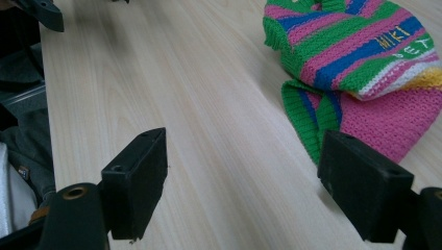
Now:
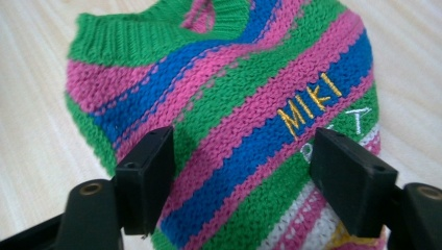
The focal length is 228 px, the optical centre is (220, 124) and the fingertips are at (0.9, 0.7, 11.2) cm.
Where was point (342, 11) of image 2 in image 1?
[400, 8]
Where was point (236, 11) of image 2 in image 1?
[337, 5]
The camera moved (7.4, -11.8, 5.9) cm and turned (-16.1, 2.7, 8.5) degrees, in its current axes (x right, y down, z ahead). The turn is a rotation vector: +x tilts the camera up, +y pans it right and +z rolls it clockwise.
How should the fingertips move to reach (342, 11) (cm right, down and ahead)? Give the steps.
Match in image 1: (400, 8)
Lens distortion: small
Corrected for the turn = (400, 8) rotated by (16.1, -2.7, -8.5) degrees = (395, -115)
Disparity in y = -115 − 11 = -126 px
Pixels from centre = -115 − 124 = -239 px
Depth = (focal length × move down − pixels from centre × move ahead) ÷ disparity = (228 × (-11.8) − (-239) × 5.9) ÷ (-126) = (-2690.4 − (-1410.1)) ÷ (-126) = -1280.3 ÷ (-126) = 10.2 cm
Right of the camera = (x − centre x) × depth ÷ focal length = (342 − 220) × 10.2 ÷ 228 = 5.5 cm
Down from the camera = (y − centre y) × depth ÷ focal length = (11 − 124) × 10.2 ÷ 228 = -5.1 cm
Offset = (right, down, depth) − fingertips = (5.5, -5.1, 10.2) − (0.9, 0.7, 11.2) = (4.6, -5.8, -1.0) cm
If I closed now, would that point be between the fingertips? no
